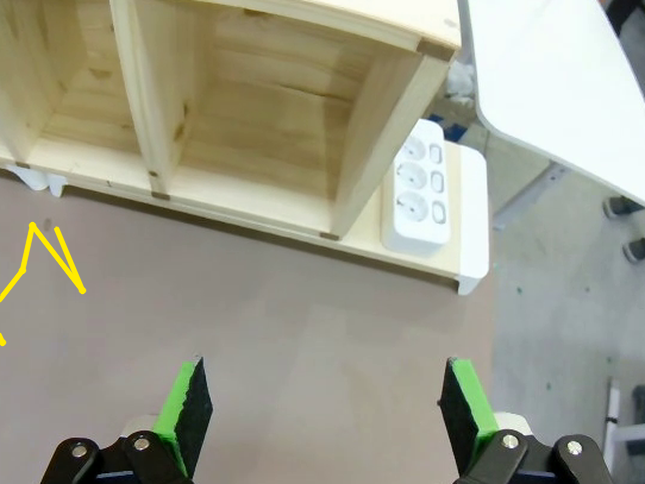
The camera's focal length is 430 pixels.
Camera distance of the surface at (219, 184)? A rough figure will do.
Approximately 460 mm.

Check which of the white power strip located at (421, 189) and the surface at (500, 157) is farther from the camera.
The surface at (500, 157).

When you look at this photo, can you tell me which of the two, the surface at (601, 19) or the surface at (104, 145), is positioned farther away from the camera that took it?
The surface at (601, 19).

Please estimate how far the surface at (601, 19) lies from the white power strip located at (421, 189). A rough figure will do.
Approximately 1282 mm.

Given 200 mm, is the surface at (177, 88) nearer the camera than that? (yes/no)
No.

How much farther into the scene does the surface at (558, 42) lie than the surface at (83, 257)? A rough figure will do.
Approximately 473 mm.

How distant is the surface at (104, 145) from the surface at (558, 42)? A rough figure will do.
Approximately 1084 mm.

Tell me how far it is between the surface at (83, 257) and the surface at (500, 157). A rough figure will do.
Approximately 1921 mm.

